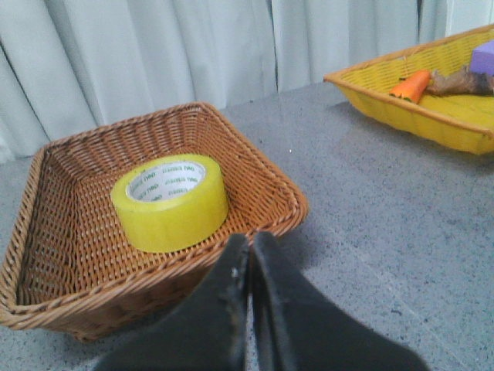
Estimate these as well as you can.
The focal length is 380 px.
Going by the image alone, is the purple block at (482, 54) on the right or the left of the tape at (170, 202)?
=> Right
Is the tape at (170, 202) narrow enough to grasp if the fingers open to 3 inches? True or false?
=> False
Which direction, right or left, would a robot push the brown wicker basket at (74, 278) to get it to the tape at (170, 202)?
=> Right
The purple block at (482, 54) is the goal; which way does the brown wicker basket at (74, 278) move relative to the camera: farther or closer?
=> Farther
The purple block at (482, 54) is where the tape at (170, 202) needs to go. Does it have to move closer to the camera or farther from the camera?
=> Farther
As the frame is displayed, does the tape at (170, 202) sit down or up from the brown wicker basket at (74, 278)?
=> Up
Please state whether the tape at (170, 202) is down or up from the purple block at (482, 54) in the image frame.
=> Down
